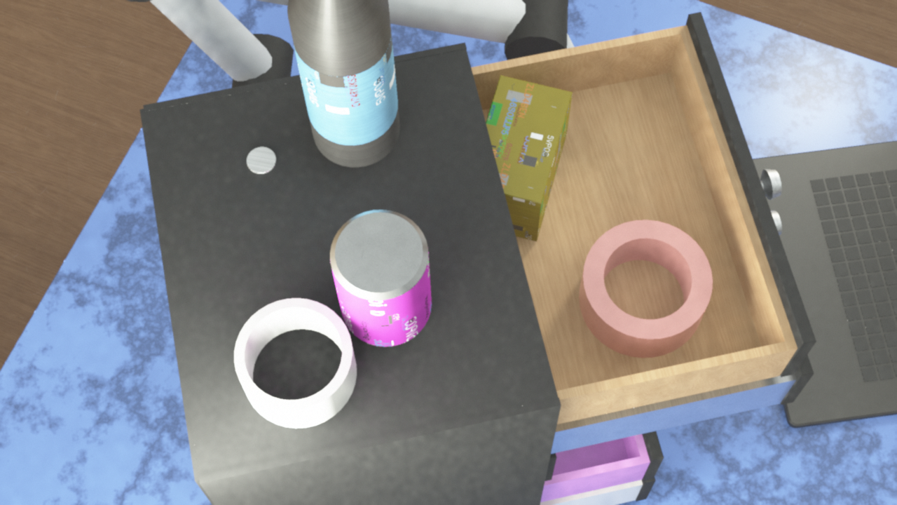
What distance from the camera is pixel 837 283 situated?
163.6 centimetres

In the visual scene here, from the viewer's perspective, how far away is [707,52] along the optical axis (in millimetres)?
1229

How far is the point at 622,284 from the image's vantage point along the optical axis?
1231 mm

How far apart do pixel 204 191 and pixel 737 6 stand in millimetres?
1767

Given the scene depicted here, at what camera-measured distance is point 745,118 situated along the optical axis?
1.742 metres

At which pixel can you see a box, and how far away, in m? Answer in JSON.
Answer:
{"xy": [528, 146], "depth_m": 1.197}

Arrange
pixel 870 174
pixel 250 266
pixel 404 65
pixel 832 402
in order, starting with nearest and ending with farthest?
pixel 250 266 < pixel 404 65 < pixel 832 402 < pixel 870 174

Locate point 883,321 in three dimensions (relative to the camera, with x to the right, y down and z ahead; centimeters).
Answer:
(51.3, 8.1, 161.6)

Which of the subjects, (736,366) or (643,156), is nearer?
(736,366)

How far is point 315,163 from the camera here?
1180 mm

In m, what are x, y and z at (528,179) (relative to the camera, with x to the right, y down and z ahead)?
(0.069, -0.063, 1.184)

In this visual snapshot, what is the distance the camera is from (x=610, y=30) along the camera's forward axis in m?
1.797

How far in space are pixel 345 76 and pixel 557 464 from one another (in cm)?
58.4

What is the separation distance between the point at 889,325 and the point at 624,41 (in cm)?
58.0

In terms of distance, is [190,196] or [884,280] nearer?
[190,196]

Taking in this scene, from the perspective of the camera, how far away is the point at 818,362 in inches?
62.87

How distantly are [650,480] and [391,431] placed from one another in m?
0.470

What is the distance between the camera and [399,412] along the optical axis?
3.573 feet
